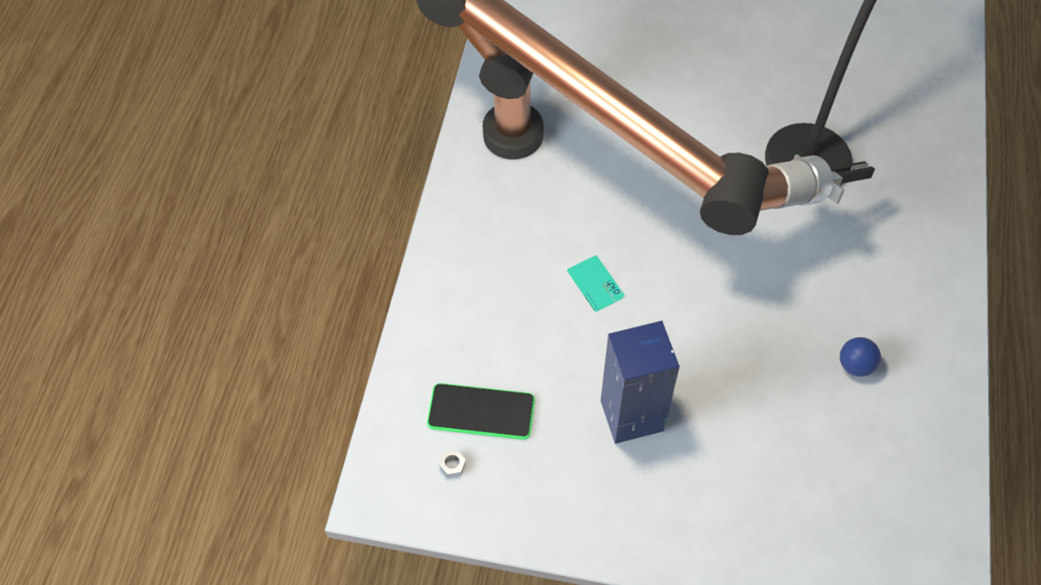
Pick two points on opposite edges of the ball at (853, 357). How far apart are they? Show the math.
Physical size ~ 5.5 cm
Endpoints: (839, 357), (880, 357)
Size in the image = 880 - 839 = 41 px
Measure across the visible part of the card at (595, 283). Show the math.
Physical size ~ 8.2 cm
Endpoints: (581, 262), (610, 304)
Size in the image = sqrt((610 - 581)**2 + (304 - 262)**2) = 51 px
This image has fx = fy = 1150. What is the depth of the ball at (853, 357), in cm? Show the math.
Distance = focal length * physical size / size in the image = 1150 * 5.5 / 41 = 154.3 cm
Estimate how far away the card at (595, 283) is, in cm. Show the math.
Distance = focal length * physical size / size in the image = 1150 * 8.2 / 51 = 184.9 cm
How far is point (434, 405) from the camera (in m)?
1.633
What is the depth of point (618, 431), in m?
1.571
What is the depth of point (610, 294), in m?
1.731
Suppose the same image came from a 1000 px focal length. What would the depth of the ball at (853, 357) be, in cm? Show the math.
Distance = focal length * physical size / size in the image = 1000 * 5.5 / 41 = 134.1 cm
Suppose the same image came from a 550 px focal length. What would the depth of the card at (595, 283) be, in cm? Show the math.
Distance = focal length * physical size / size in the image = 550 * 8.2 / 51 = 88.4 cm
